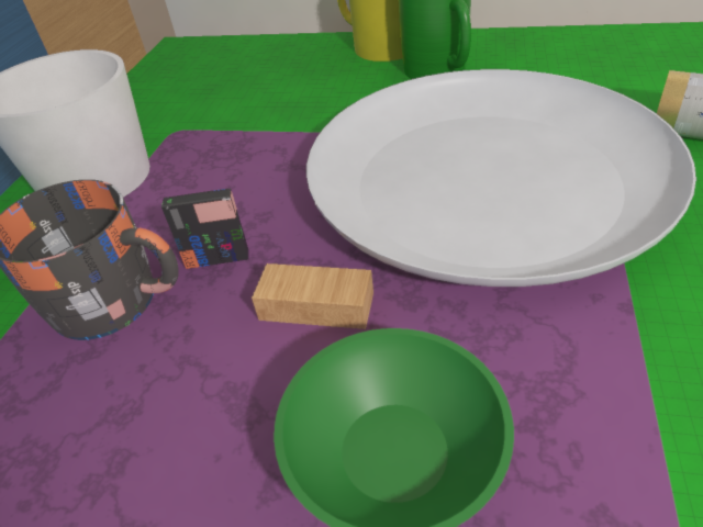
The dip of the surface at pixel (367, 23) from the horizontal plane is 88 degrees.
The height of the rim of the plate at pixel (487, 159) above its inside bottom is 1.1 in.
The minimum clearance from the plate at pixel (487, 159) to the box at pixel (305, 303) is 0.3 in.
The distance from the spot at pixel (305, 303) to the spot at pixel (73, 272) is 5.2 in.
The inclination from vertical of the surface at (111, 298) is 5 degrees.
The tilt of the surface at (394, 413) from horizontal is 0 degrees.
